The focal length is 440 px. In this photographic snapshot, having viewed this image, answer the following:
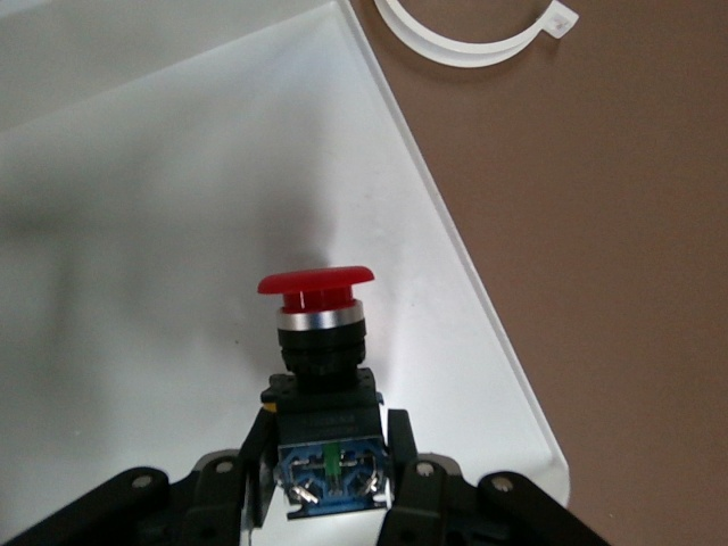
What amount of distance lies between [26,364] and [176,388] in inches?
2.41

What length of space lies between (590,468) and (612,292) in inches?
5.90

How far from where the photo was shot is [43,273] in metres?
0.183

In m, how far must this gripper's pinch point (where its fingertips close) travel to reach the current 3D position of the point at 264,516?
0.041

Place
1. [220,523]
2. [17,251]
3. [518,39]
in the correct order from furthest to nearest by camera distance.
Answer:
[518,39]
[17,251]
[220,523]

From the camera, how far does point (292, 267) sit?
0.199m

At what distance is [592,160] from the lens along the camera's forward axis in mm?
369

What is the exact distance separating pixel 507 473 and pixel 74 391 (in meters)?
0.176

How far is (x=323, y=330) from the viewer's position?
0.455 feet

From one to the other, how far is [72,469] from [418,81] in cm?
33.3

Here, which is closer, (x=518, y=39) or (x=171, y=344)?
(x=171, y=344)

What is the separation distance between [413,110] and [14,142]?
260 millimetres

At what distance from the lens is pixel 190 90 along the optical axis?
0.192 metres

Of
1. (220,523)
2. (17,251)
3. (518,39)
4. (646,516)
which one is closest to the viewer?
(220,523)

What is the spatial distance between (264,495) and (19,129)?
17.7 cm

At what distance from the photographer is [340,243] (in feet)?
0.663

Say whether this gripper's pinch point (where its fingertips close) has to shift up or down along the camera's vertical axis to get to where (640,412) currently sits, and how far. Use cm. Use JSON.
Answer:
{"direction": "down", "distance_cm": 5.9}

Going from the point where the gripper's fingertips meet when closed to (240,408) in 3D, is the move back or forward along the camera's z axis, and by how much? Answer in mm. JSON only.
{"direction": "forward", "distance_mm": 31}

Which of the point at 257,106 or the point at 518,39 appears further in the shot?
the point at 518,39

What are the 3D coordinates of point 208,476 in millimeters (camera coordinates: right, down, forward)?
(-41, 52, 114)

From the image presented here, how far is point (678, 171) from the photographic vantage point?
0.379 meters

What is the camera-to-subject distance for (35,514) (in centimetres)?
18.3

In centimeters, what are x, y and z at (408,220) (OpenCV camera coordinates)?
(2.0, -2.6, 20.6)

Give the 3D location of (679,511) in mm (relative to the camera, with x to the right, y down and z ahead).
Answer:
(272, 206, 380)

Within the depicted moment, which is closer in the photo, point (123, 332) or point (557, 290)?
point (123, 332)

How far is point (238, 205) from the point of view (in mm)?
196

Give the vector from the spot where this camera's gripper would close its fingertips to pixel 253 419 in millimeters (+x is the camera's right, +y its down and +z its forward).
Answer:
(-40, 5, 32)
